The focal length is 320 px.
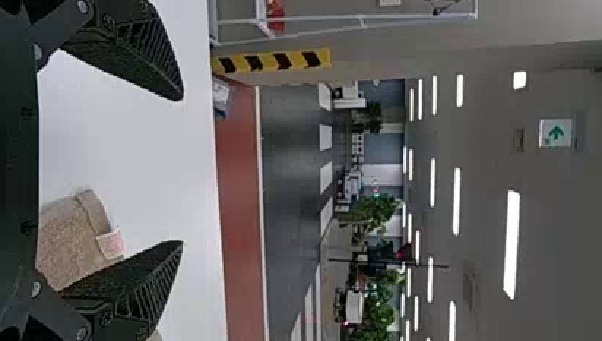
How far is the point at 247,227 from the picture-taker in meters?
2.881

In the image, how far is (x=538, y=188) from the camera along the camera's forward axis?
10.197ft

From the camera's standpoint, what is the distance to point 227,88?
203.4 centimetres

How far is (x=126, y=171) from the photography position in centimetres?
33.6

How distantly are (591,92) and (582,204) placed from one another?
0.862 m

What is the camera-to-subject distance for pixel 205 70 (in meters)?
0.484

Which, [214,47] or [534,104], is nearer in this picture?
[214,47]

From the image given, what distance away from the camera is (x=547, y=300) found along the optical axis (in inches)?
115.76

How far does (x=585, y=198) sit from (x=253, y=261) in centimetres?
281.8

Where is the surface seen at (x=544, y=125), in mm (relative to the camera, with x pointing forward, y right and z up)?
(2542, 1988, 371)

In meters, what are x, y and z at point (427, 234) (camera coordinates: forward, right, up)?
(9.209, 3.698, -1.884)

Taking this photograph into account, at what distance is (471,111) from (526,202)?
7.873 ft

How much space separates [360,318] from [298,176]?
5.038 meters

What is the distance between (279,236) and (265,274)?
614mm

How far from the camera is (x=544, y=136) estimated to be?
2550mm

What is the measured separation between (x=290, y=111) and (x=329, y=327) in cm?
551.4

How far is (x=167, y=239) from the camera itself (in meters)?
0.403

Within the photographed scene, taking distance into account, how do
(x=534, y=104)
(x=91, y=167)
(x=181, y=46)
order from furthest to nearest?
1. (x=534, y=104)
2. (x=181, y=46)
3. (x=91, y=167)

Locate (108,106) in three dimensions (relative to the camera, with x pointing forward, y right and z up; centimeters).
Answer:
(31.1, -18.9, 6.3)

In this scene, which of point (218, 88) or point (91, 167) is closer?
point (91, 167)

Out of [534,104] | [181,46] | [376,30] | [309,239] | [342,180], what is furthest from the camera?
[342,180]

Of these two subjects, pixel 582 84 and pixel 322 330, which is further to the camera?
pixel 322 330

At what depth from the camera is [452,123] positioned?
255.88 inches
